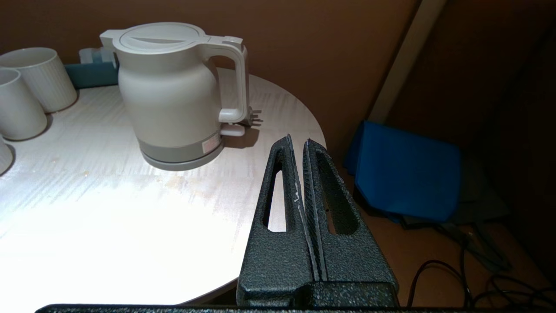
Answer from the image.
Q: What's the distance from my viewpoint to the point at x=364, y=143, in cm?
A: ~67.6 cm
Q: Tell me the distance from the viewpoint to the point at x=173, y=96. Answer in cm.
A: ~34.9 cm
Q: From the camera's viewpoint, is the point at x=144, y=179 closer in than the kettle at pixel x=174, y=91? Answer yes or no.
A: no
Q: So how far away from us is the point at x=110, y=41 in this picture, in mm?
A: ~354 mm
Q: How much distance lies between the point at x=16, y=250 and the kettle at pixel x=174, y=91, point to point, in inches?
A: ~10.0 in
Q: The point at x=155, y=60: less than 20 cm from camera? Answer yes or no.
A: no
